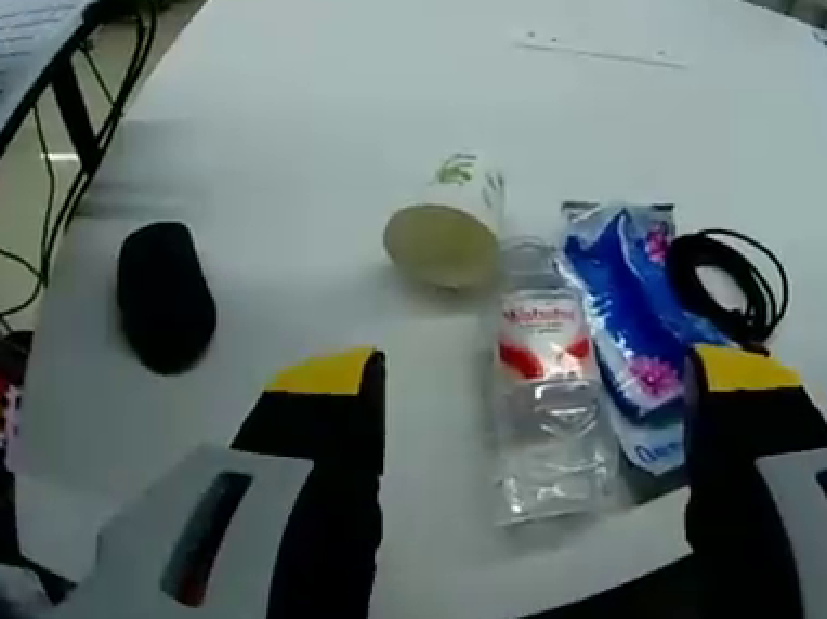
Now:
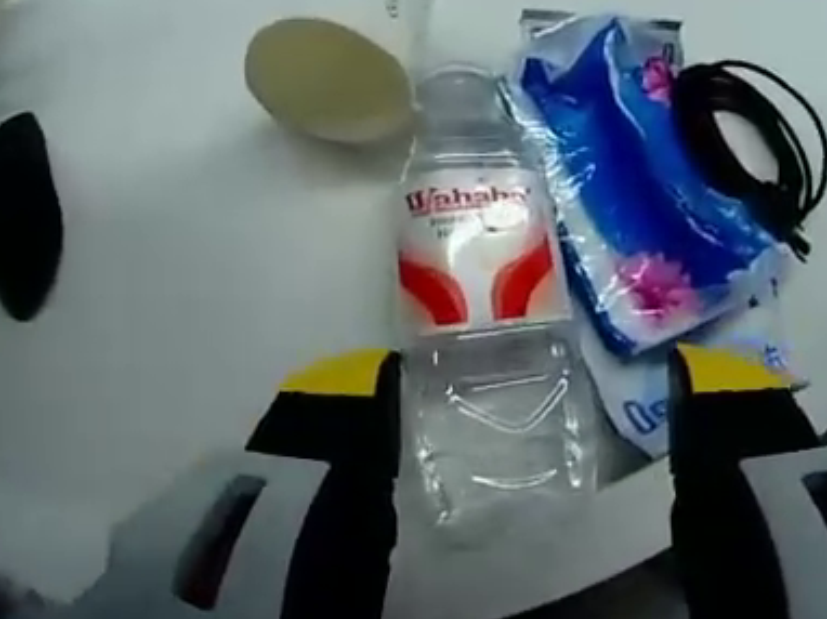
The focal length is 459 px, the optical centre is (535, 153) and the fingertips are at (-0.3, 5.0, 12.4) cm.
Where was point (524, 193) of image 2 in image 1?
[573, 312]
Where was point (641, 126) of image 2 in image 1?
[644, 278]
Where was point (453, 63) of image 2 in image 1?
[522, 237]
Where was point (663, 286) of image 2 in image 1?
[658, 376]
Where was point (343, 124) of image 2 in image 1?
[447, 273]
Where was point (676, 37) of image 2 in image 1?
[669, 216]
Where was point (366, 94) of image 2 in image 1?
[468, 255]
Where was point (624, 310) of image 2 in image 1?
[633, 389]
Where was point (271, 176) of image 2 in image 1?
[389, 303]
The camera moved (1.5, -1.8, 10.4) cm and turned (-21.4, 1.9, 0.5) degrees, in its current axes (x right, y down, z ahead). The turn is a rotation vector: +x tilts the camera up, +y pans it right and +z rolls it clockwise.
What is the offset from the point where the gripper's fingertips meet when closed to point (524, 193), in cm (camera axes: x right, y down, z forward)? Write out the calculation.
Match in image 1: (573, 312)
Lens distortion: too large to triangulate
Depth ≈ 14.0 cm
Right of the camera = (x − centre x) × depth / focal length = (524 − 535) × 14.0 / 459 = -0.3 cm
Down from the camera = (y − centre y) × depth / focal length = (193 − 153) × 14.0 / 459 = 1.2 cm
Offset = (right, down, depth) − fingertips = (-0.3, 1.2, 14.0) − (-0.3, 5.0, 12.4) = (0.0, -3.8, 1.6) cm
If I closed now, would that point be between the fingertips? no
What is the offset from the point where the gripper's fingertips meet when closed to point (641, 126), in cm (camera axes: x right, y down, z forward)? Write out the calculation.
Match in image 1: (644, 278)
Lens distortion: too large to triangulate
Depth ≈ 18.9 cm
Right of the camera = (x − centre x) × depth / focal length = (641 − 535) × 18.9 / 459 = 4.4 cm
Down from the camera = (y − centre y) × depth / focal length = (126 − 153) × 18.9 / 459 = -1.1 cm
Offset = (right, down, depth) − fingertips = (4.4, -1.1, 18.9) − (-0.3, 5.0, 12.4) = (4.7, -6.1, 6.5) cm
If I closed now, would that point be between the fingertips? no
